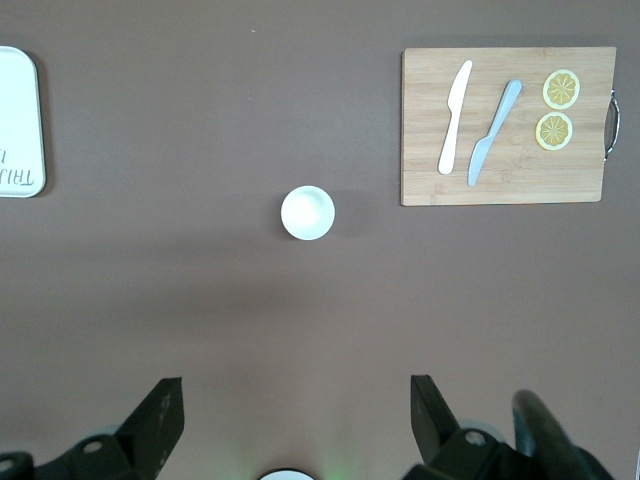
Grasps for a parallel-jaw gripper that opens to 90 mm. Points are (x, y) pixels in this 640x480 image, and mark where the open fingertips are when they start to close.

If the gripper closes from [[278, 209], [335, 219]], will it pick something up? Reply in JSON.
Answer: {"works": true}

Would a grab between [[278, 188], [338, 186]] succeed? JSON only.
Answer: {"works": false, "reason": "slips"}

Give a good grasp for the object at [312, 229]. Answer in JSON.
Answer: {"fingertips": [[277, 210], [337, 212]]}

